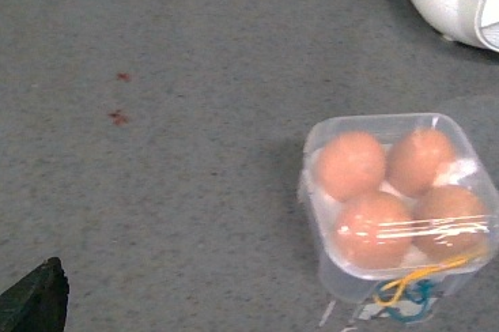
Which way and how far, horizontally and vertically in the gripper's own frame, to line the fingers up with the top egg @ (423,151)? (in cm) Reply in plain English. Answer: To line the gripper up with the top egg @ (423,151) in its own frame, it should move 10.2 centimetres right and 8.3 centimetres down.
